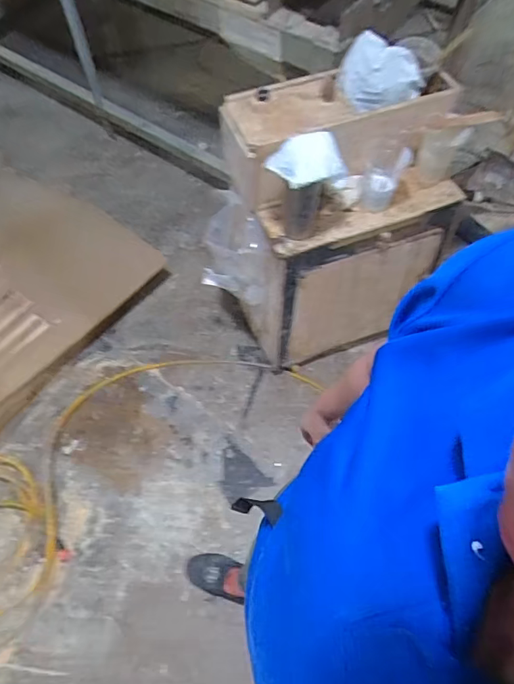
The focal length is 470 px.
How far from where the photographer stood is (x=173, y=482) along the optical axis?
1.39 meters

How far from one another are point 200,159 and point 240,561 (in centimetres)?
147.3

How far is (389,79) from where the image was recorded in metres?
1.05

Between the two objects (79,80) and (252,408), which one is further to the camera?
(79,80)

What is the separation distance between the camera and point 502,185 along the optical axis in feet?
6.13

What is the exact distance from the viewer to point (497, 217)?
1829mm

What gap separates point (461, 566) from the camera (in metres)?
0.19

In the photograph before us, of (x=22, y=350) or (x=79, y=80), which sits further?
(x=79, y=80)

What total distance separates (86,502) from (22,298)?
63.0cm

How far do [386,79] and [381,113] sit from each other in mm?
79

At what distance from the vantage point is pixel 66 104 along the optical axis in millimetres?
2054

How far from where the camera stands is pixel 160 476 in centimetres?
139.7

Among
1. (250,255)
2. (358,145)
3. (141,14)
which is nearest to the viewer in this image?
(358,145)

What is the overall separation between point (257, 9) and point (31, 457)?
56.35 inches

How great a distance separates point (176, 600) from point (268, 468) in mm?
430

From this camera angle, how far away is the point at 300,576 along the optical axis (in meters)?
0.30

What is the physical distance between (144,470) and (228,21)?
1257 millimetres

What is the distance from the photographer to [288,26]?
4.139ft

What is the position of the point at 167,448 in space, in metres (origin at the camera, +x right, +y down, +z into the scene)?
(-0.275, 0.328, 1.443)

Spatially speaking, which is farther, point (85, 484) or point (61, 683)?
point (85, 484)

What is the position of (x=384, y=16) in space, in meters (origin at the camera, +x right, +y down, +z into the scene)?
(0.346, -0.887, 1.270)

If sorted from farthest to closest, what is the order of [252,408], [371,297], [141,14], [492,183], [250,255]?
[141,14], [492,183], [252,408], [371,297], [250,255]

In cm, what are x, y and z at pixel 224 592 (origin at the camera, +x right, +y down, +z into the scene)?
(-8.6, 66.3, 123.6)
